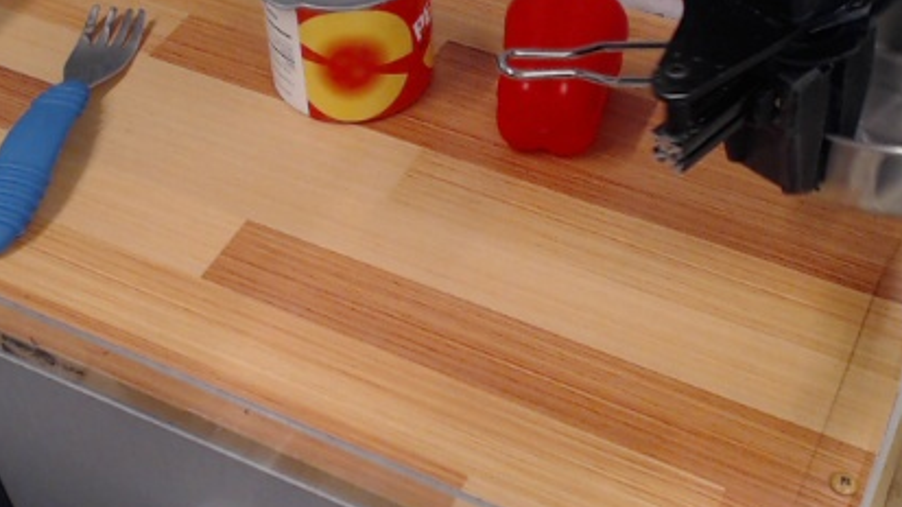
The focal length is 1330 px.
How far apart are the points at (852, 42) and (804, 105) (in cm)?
2.2
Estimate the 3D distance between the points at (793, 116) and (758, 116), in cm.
1.0
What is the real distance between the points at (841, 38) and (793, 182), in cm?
4.3
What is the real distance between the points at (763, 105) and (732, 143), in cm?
3.5
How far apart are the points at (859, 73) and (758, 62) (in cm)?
4.0
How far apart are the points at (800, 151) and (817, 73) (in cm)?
2.7
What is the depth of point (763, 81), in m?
0.347
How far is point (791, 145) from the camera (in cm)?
35.9
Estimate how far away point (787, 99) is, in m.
0.345
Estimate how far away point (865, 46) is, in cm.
36.0
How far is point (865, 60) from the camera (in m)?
0.364
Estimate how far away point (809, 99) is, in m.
0.351
